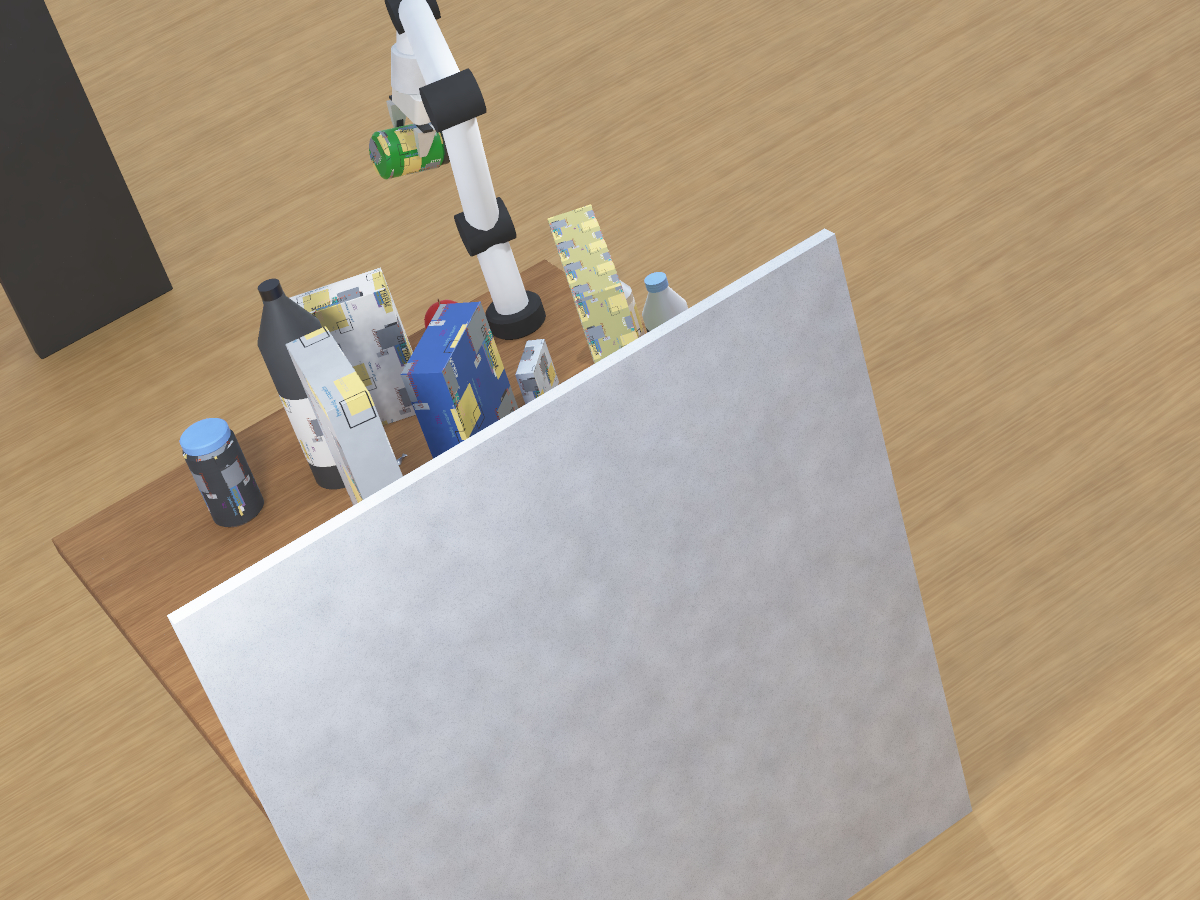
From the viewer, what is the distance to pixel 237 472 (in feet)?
9.847

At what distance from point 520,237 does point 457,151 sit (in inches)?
68.17

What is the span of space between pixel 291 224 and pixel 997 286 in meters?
1.731

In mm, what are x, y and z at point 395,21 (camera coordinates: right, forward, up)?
(-320, 3482, 671)

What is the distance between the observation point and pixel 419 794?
2.558 meters

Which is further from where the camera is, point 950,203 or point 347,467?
point 950,203

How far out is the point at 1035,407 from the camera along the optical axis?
12.445 feet

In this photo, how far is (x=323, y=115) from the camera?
5.469 m

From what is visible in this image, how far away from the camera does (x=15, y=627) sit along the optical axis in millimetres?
4074

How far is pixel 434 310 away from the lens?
128.03 inches

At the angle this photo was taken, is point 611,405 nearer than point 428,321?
Yes

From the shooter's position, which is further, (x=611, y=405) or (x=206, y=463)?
(x=206, y=463)

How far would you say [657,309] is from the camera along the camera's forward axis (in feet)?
9.688

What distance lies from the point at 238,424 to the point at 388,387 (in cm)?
138.1

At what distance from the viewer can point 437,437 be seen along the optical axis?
2873mm

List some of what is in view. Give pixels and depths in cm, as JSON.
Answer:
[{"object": "jar", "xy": [403, 152], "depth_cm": 360.2}]

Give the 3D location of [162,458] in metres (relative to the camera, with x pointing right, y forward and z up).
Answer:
(-0.867, 4.404, -0.017)

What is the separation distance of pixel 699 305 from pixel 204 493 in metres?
0.851
